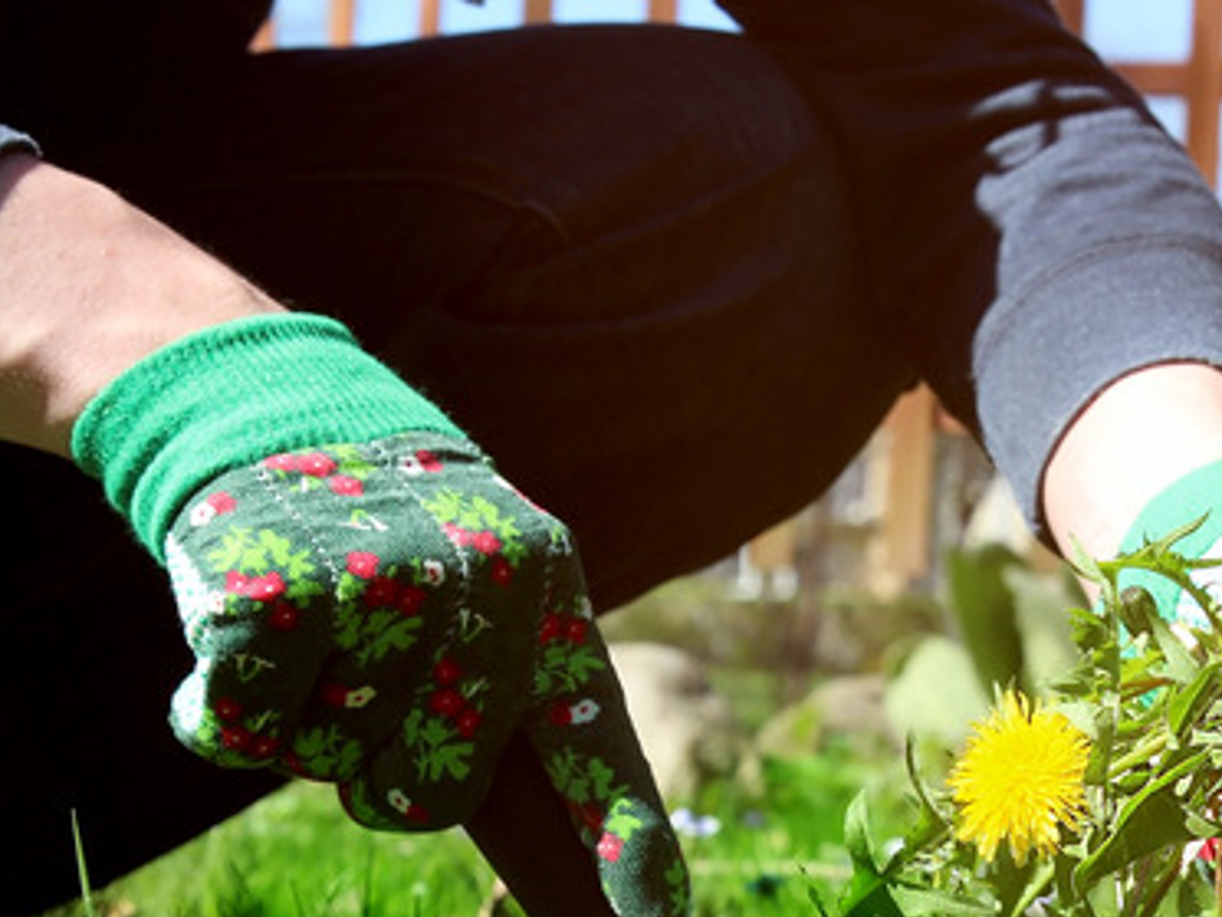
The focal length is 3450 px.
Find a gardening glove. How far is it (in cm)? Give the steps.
Pixel: (369, 593)
Endpoints: (139, 363), (684, 908)
Span in pixels = √((684 - 139)² + (908 - 363)²) = 771 px
Physical span ≈ 20.3 cm
Distance = focal length × physical span / span in pixels = 3450 × 20.3 / 771 = 90.8 cm
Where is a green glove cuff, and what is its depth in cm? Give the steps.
Pixel: (234, 412)
Endpoints: (73, 455), (389, 369)
Span in pixels = √((389 - 73)² + (455 - 369)²) = 327 px
Physical span ≈ 8.7 cm
Distance = focal length × physical span / span in pixels = 3450 × 8.7 / 327 = 91.8 cm
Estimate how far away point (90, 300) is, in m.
0.93
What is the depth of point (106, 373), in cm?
92.5
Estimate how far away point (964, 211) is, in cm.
125.0
